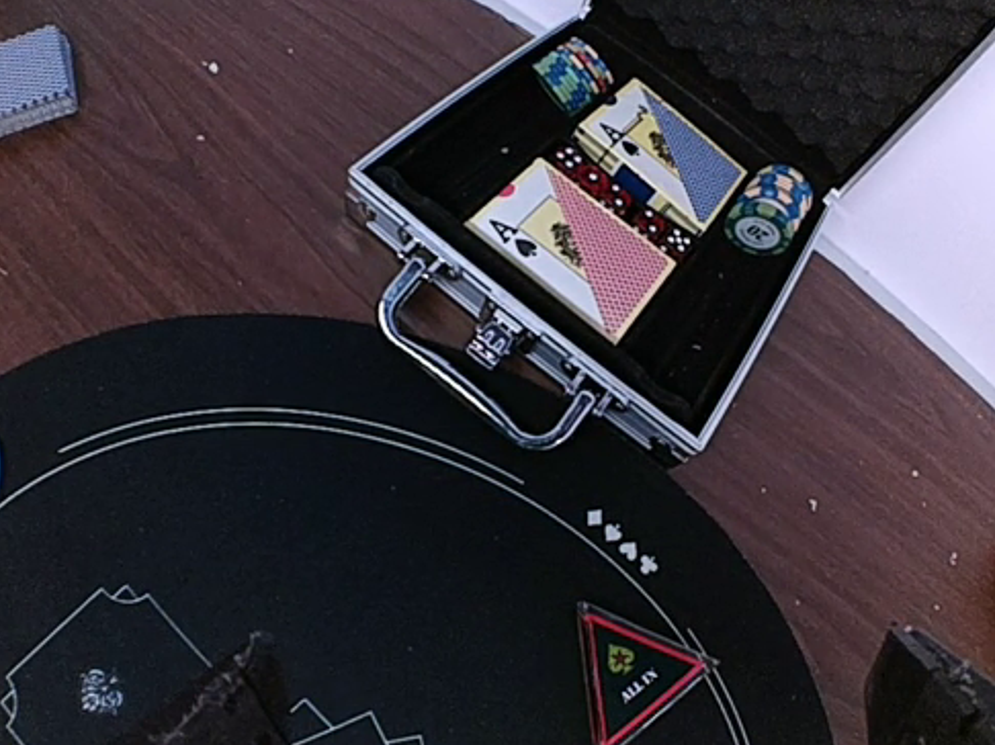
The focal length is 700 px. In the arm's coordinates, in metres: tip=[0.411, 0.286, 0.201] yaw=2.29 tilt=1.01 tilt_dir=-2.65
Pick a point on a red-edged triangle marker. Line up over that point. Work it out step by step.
Red-edged triangle marker: at (639, 674)
Spot straight below the gripper: (429, 692)
Gap right in the picture: about 0.089 m
Gap up in the picture: about 0.009 m
Picture right, in the arm's axes = (cos(yaw), sin(yaw)) = (cos(2.29), sin(2.29)) = (-0.659, 0.752)
Picture up, in the arm's axes = (-sin(yaw), cos(yaw)) = (-0.752, -0.659)
Move = gap right * picture right + gap up * picture up = 0.089 * (-0.659, 0.752) + 0.009 * (-0.752, -0.659) = (-0.065, 0.061) m
Target = tip + move = (0.411, 0.286) + (-0.065, 0.061) = (0.346, 0.347) m
Length of the move = sqrt((-0.065)^2 + 0.061^2) = 0.089 m
Lined up to begin with (within 0.02 m)? 0.089 >= 0.02, so no
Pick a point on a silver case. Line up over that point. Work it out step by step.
Silver case: at (594, 391)
Spot straight below the gripper: (429, 692)
Gap right in the picture: about 0.060 m
Gap up in the picture: about 0.129 m
Picture right, in the arm's axes = (cos(yaw), sin(yaw)) = (cos(2.29), sin(2.29)) = (-0.659, 0.752)
Picture up, in the arm's axes = (-sin(yaw), cos(yaw)) = (-0.752, -0.659)
Move = gap right * picture right + gap up * picture up = 0.060 * (-0.659, 0.752) + 0.129 * (-0.752, -0.659) = (-0.137, -0.040) m
Target = tip + move = (0.411, 0.286) + (-0.137, -0.040) = (0.274, 0.246) m
Length of the move = sqrt((-0.137)^2 + (-0.040)^2) = 0.143 m
Lined up to begin with (within 0.02 m)? 0.143 >= 0.02, so no
